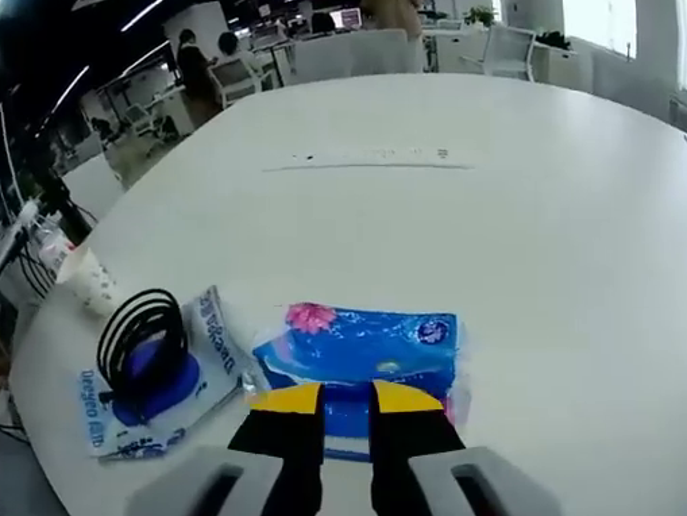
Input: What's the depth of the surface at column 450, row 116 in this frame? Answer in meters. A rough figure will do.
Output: About 0.46 m.
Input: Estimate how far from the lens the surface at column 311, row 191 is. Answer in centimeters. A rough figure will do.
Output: About 36 cm.
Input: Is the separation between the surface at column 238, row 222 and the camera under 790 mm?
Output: Yes.
